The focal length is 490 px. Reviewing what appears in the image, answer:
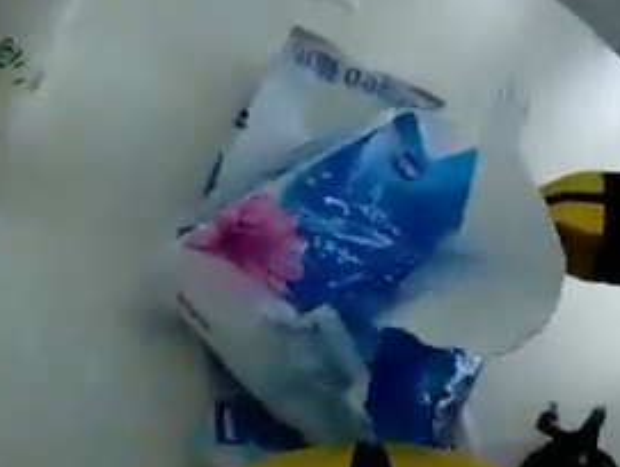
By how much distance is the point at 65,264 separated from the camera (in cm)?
15.3

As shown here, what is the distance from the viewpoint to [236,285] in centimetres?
12.7

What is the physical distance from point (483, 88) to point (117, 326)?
30.3 cm

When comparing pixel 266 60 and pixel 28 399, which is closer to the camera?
pixel 28 399

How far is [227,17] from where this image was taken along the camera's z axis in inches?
9.58

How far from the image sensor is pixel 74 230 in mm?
160

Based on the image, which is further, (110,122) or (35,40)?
(110,122)

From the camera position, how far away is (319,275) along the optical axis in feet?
0.42

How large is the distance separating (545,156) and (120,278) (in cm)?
30.9

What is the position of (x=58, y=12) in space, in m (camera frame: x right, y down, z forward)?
(-0.088, -0.071, 0.135)

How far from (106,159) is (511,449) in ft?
0.70

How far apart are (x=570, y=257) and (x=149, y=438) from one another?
0.17m

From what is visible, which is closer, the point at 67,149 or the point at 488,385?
the point at 67,149

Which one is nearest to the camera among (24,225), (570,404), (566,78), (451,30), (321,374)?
(321,374)

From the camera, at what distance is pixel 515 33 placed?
0.44 meters

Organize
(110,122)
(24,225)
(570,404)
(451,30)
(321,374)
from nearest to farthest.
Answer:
(321,374) → (24,225) → (110,122) → (570,404) → (451,30)

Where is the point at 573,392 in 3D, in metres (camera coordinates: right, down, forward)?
(0.142, 0.091, 0.231)

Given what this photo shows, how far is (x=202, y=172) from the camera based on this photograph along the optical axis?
195 millimetres

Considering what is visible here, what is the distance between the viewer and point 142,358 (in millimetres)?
152

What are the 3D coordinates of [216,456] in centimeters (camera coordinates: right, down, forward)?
(-3.2, 7.1, 14.3)

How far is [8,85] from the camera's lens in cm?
14.8

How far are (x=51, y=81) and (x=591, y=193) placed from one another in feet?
0.77
